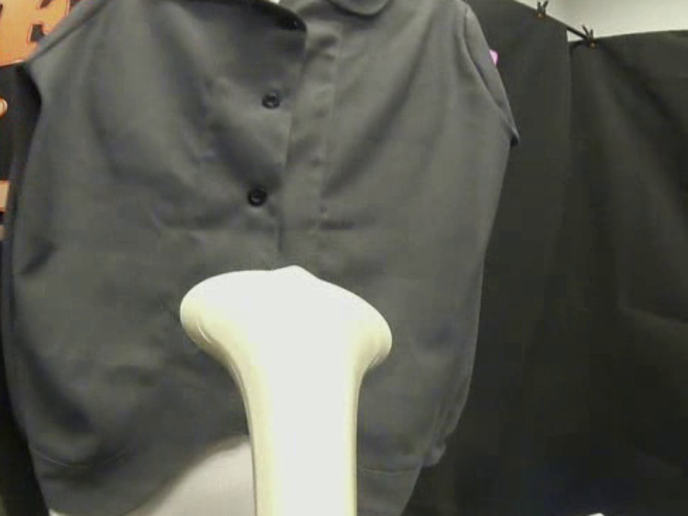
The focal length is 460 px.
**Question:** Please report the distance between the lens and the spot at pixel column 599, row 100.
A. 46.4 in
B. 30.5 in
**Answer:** A

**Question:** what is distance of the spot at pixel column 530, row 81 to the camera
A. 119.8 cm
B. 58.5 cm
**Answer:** A

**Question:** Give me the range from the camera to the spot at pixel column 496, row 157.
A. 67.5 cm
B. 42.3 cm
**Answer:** B

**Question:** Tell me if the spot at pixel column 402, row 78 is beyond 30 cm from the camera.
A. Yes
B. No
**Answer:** A

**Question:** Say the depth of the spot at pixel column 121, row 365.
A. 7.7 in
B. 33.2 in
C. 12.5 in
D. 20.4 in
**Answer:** C

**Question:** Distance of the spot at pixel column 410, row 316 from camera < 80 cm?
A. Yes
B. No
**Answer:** A

